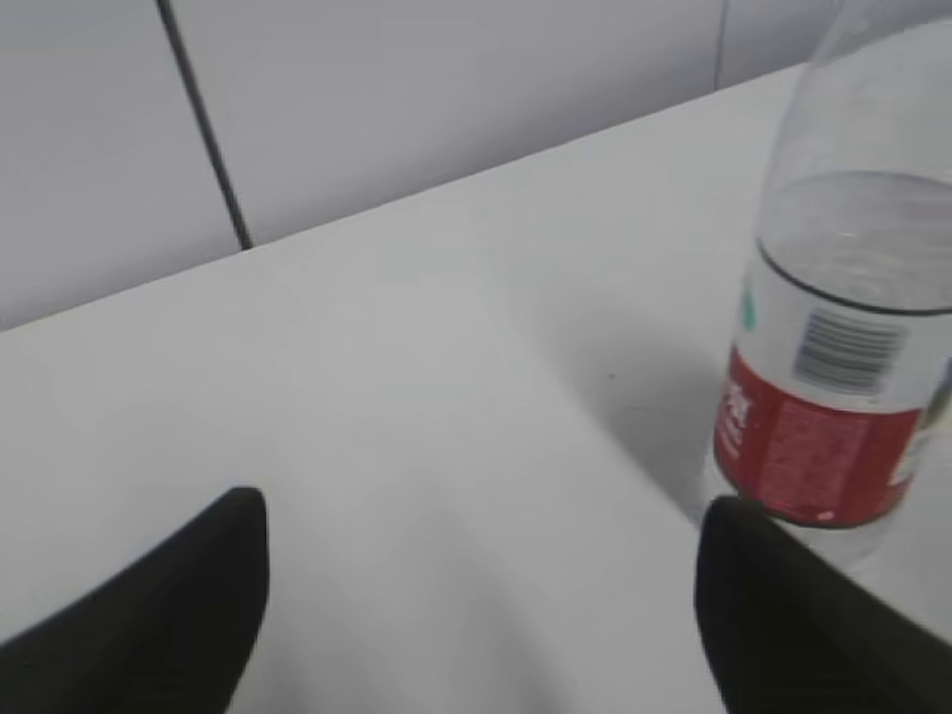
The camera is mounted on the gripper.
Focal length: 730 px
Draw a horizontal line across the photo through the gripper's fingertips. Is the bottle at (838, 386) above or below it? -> above
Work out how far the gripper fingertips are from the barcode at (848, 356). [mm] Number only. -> 115
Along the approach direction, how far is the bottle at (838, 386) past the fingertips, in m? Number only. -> 0.073
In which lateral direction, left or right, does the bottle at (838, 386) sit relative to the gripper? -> right
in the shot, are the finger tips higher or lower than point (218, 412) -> lower
